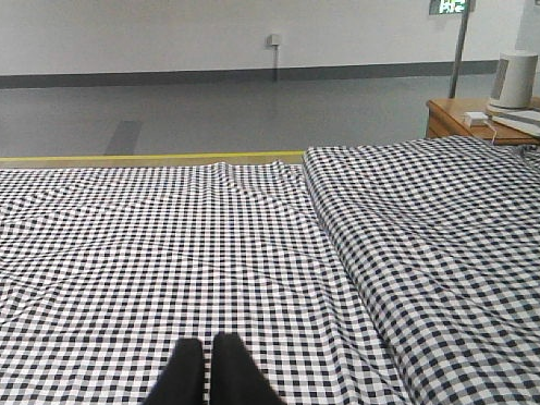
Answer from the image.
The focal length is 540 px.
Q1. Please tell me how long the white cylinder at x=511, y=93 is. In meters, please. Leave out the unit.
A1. 0.18

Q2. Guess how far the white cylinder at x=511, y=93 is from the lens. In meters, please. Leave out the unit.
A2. 1.80

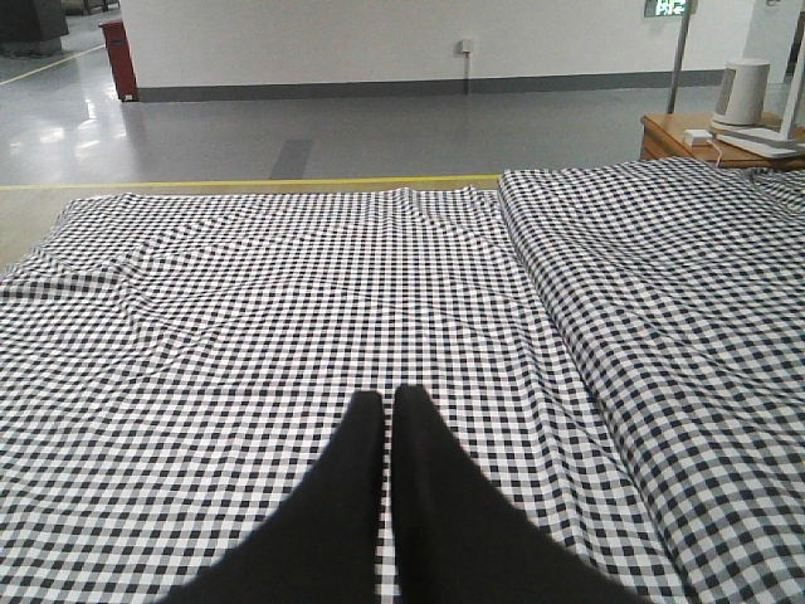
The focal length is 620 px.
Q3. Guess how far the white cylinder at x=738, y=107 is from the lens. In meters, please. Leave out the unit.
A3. 1.80

